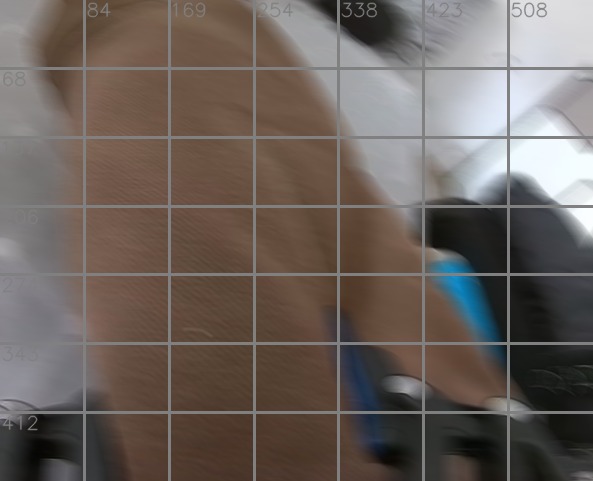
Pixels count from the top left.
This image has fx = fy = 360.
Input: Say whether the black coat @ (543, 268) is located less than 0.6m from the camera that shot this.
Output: Yes
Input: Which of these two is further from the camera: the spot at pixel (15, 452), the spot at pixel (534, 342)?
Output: The spot at pixel (534, 342)
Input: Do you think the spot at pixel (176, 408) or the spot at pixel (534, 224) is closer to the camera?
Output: The spot at pixel (176, 408)
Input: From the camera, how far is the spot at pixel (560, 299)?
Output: 0.381m
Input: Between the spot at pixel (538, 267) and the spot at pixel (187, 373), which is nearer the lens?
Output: The spot at pixel (187, 373)
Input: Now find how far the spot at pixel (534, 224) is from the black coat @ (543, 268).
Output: 0.073m
